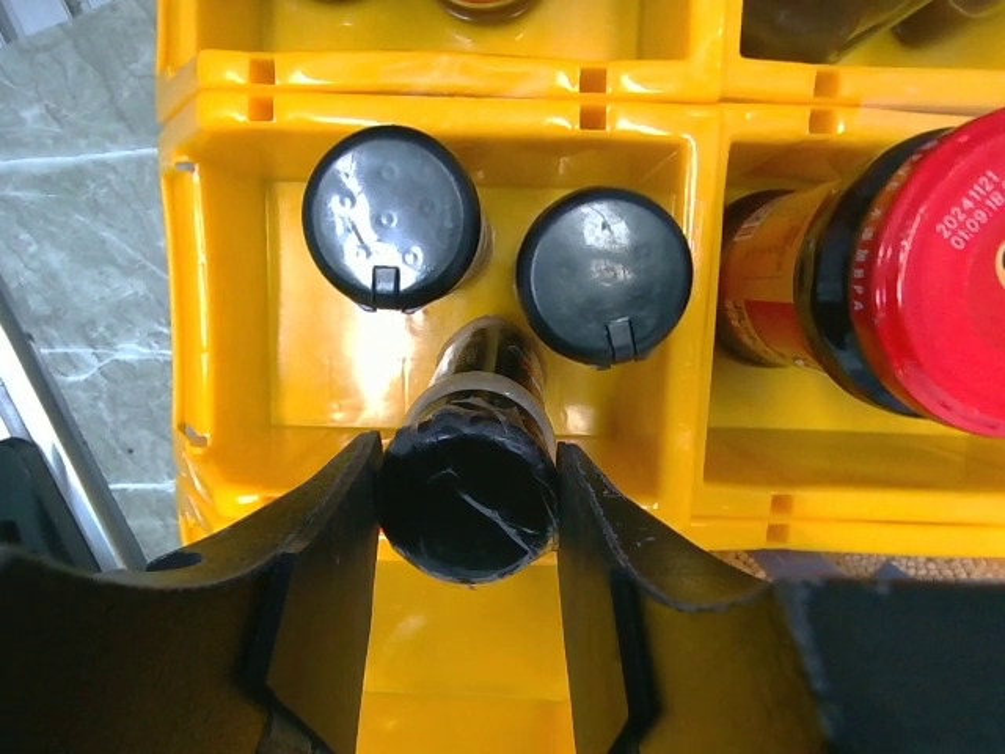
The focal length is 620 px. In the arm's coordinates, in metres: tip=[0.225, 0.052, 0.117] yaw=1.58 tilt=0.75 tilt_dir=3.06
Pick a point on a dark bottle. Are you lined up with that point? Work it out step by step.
Dark bottle: at (465, 487)
Spot straight below the gripper: (476, 453)
Error right in the image ≈ -0.003 m
Error up in the image ≈ -0.002 m
Image right, in the arm's axes = (cos(yaw), sin(yaw)) = (cos(1.58), sin(1.58)) = (-0.009, 1.000)
Image up, in the arm's axes = (-sin(yaw), cos(yaw)) = (-1.000, -0.009)
Move = error right × image right + error up × image up = -0.003 × (-0.009, 1.000) + (-0.002) × (-1.000, -0.009) = (0.002, -0.003) m
New position = tip + move = (0.225, 0.052) + (0.002, -0.003) = (0.227, 0.049) m
Distance to move = √(0.002² + (-0.003)²) = 0.004 m
Lined up (within 0.02 m)? 0.004 < 0.02, so yes
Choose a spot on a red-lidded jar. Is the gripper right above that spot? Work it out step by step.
Red-lidded jar: at (867, 281)
Spot straight below the gripper: (476, 453)
Error right in the image ≈ 0.077 m
Error up in the image ≈ 0.041 m
Image right, in the arm's axes = (cos(yaw), sin(yaw)) = (cos(1.58), sin(1.58)) = (-0.009, 1.000)
Image up, in the arm's axes = (-sin(yaw), cos(yaw)) = (-1.000, -0.009)
Move = error right × image right + error up × image up = 0.077 × (-0.009, 1.000) + 0.041 × (-1.000, -0.009) = (-0.042, 0.077) m
New position = tip + move = (0.225, 0.052) + (-0.042, 0.077) = (0.183, 0.129) m
Distance to move = √((-0.042)² + 0.077²) = 0.088 m
Lined up (within 0.02 m)? 0.088 ≥ 0.02, so no
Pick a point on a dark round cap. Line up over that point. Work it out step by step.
Dark round cap: at (605, 267)
Spot straight below the gripper: (476, 453)
Error right in the image ≈ 0.028 m
Error up in the image ≈ 0.045 m
Image right, in the arm's axes = (cos(yaw), sin(yaw)) = (cos(1.58), sin(1.58)) = (-0.009, 1.000)
Image up, in the arm's axes = (-sin(yaw), cos(yaw)) = (-1.000, -0.009)
Move = error right × image right + error up × image up = 0.028 × (-0.009, 1.000) + 0.045 × (-1.000, -0.009) = (-0.045, 0.028) m
New position = tip + move = (0.225, 0.052) + (-0.045, 0.028) = (0.180, 0.080) m
Distance to move = √((-0.045)² + 0.028²) = 0.053 m
Lined up to begin with (within 0.02 m)? 0.053 ≥ 0.02, so no
